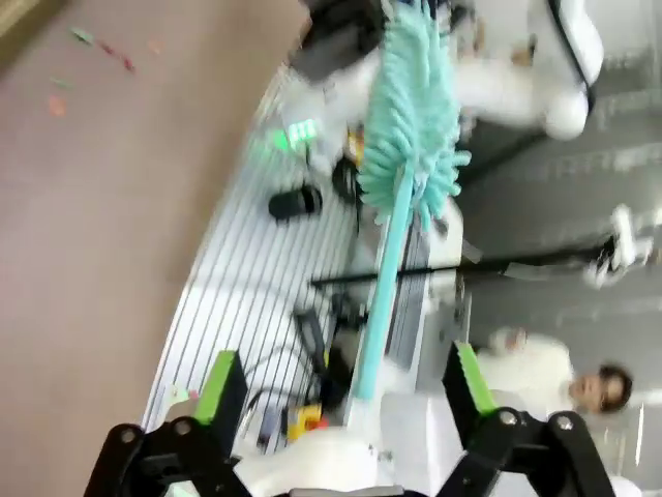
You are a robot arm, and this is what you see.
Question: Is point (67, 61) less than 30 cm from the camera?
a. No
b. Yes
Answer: a

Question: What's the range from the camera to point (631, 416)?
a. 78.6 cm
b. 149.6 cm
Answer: b

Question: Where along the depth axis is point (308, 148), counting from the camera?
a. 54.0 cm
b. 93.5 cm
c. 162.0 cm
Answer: b

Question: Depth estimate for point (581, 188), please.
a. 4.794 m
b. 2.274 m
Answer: b

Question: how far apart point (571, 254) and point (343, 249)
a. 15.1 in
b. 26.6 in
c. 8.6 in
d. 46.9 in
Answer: b

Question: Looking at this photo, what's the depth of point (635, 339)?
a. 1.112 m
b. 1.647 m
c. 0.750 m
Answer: b

